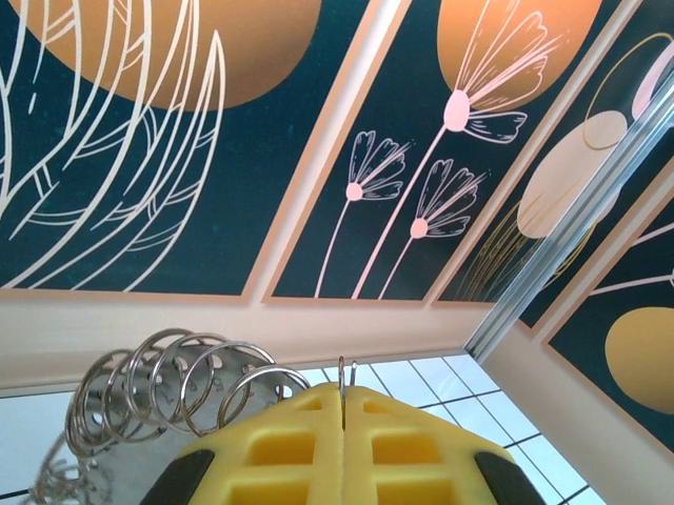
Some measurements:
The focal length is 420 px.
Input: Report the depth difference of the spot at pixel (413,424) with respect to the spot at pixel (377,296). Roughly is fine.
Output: -58cm
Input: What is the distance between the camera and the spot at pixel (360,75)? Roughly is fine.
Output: 42cm
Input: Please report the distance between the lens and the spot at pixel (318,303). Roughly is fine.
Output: 59cm
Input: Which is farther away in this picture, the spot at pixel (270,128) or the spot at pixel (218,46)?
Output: the spot at pixel (270,128)
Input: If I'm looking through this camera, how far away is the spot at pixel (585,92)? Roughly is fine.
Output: 61cm
